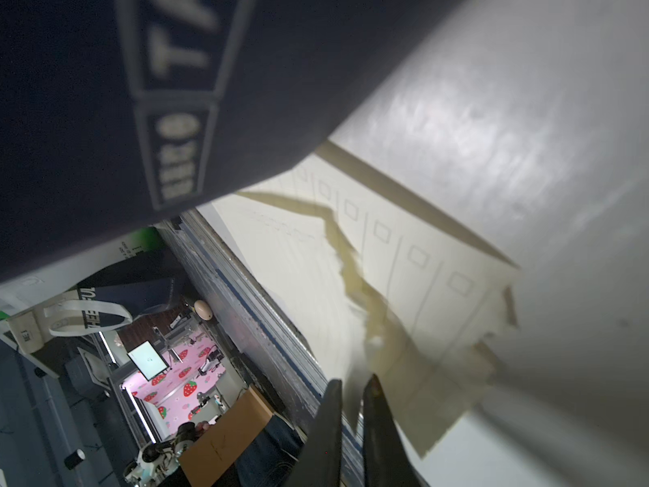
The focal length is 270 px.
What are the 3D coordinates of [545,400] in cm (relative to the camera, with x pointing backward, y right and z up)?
(-5.8, 5.0, -3.3)

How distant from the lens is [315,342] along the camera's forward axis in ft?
0.50

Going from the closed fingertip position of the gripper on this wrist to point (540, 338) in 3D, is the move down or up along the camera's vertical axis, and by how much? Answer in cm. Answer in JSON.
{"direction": "up", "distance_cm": 3.2}

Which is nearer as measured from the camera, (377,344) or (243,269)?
(377,344)

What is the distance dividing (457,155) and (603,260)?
2.6cm

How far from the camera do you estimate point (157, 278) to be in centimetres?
65.5

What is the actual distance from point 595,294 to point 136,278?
29.66 inches

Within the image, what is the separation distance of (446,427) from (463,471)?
0.148ft

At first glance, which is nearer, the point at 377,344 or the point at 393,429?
the point at 393,429

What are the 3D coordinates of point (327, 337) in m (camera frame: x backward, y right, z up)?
(-0.133, 0.003, -0.042)

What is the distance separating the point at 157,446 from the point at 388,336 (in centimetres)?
62.2

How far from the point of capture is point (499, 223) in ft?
0.15

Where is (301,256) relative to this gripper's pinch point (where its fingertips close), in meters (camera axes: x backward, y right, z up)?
(-0.020, -0.018, 0.044)

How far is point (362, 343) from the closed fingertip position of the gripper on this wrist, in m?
0.02

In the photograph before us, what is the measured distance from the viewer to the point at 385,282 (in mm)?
79

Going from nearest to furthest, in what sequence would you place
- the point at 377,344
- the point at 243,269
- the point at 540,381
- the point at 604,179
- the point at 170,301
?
the point at 604,179
the point at 540,381
the point at 377,344
the point at 243,269
the point at 170,301

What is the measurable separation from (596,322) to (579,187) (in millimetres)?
23

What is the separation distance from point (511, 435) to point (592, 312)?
0.05 meters

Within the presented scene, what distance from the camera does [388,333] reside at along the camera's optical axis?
8.8 cm

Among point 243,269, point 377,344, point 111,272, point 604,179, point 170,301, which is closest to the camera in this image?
point 604,179

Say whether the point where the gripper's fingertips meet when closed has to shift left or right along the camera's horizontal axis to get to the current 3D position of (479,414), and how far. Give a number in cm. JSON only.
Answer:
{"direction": "right", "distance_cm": 3.7}

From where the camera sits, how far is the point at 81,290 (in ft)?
1.90

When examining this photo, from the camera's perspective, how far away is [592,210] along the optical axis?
0.04 meters

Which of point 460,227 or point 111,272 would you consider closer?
point 460,227

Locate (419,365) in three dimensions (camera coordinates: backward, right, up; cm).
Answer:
(-8.2, 3.0, -3.5)

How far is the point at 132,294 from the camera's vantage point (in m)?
0.64

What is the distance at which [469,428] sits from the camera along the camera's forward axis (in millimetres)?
85
